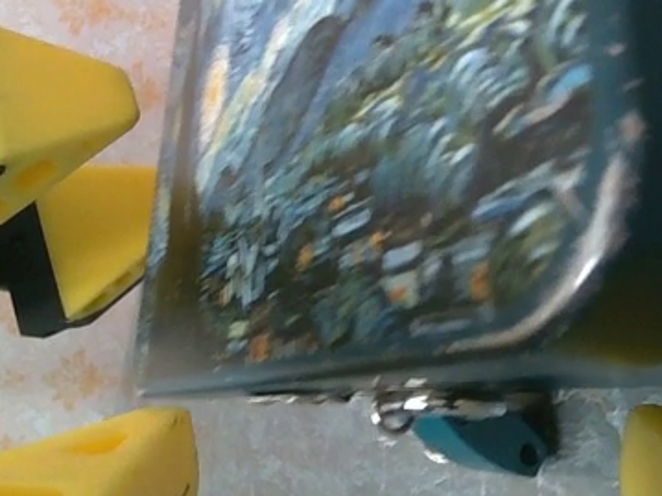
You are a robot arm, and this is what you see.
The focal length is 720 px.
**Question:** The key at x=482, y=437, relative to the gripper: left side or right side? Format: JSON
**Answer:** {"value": "right"}

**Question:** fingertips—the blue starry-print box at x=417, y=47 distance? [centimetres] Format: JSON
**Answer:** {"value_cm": 5.2}

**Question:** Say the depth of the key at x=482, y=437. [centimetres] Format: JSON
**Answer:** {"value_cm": 14.3}

